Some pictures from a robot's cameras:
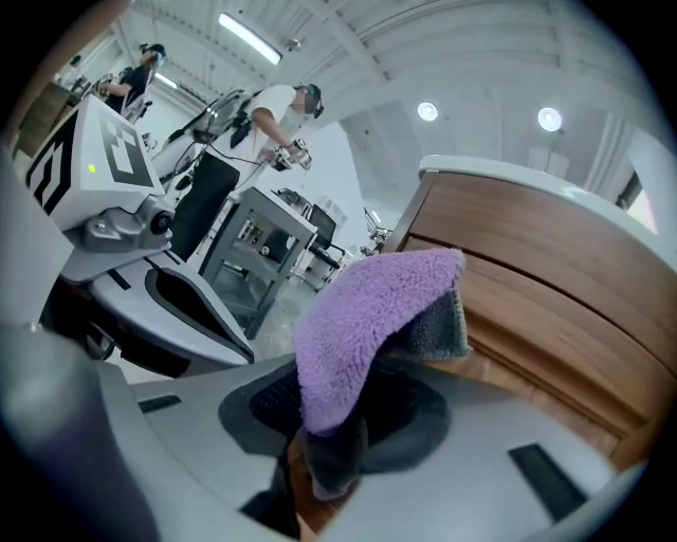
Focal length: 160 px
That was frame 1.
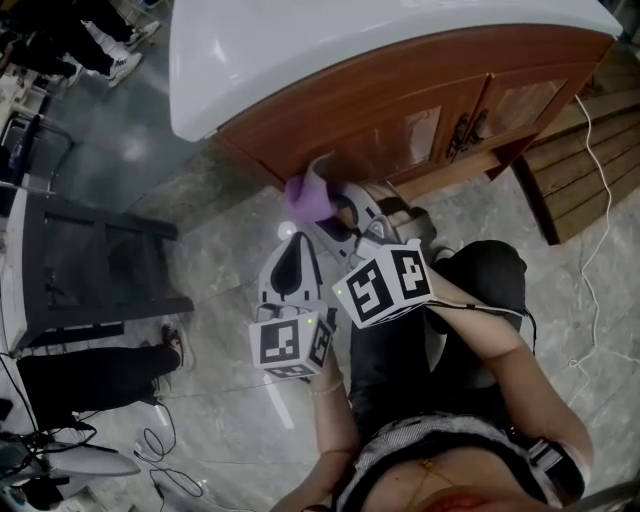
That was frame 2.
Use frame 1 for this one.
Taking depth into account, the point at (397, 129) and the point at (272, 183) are thirteen feet apart.
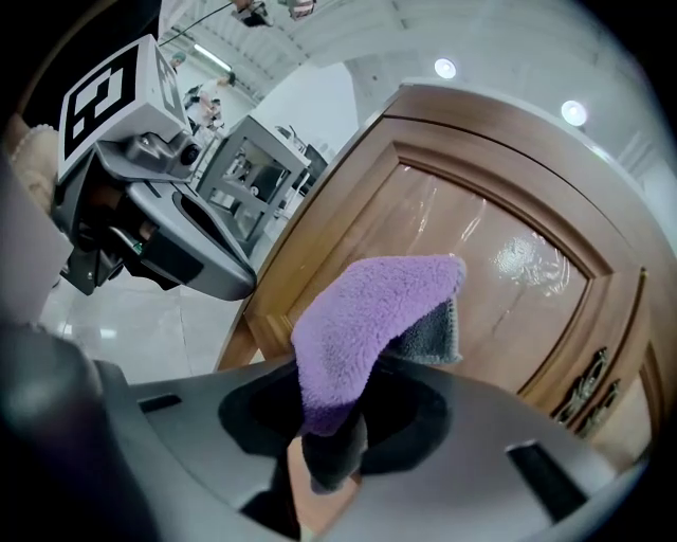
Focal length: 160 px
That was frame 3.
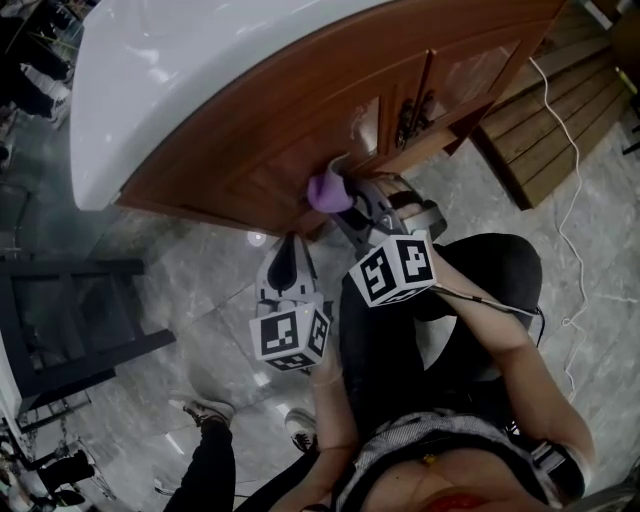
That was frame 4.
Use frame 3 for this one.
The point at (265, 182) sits six feet from the camera.
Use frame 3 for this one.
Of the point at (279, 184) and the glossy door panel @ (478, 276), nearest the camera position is the glossy door panel @ (478, 276).
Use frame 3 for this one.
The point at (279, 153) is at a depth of two feet.
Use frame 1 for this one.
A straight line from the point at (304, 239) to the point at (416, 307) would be three feet long.
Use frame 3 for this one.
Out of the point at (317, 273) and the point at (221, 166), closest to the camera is the point at (317, 273).
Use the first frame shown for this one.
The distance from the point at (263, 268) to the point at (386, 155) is nineteen feet.
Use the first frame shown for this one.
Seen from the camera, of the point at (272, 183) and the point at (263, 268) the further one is the point at (272, 183).
